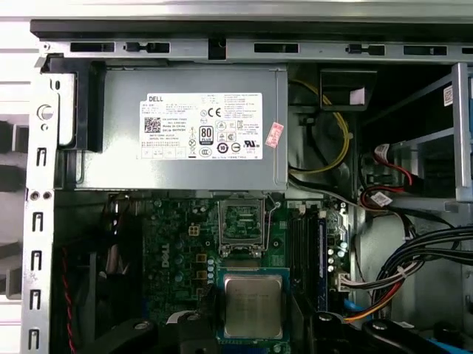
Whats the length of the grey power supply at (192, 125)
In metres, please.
Roughly 0.115 metres
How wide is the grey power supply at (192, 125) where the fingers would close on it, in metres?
Roughly 0.079 metres
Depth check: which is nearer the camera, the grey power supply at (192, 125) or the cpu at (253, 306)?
The cpu
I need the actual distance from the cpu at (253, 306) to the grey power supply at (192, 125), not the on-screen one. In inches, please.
Roughly 4.4 inches
